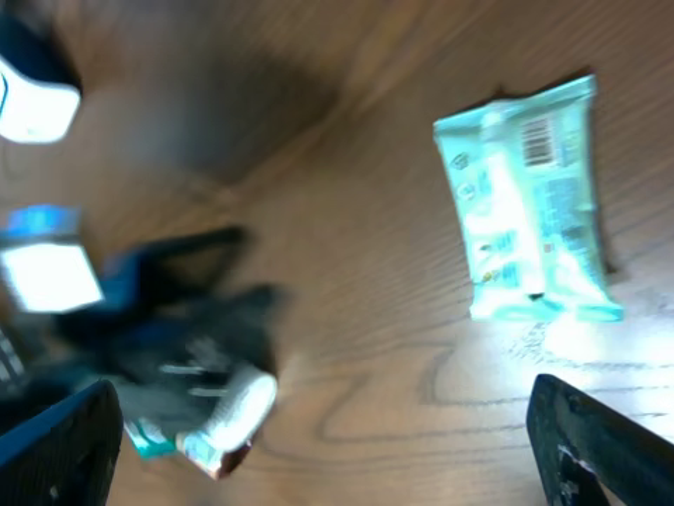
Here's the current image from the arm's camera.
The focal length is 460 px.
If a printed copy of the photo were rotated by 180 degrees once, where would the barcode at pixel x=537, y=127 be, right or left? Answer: Left.
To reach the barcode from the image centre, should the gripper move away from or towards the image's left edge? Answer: Away from.
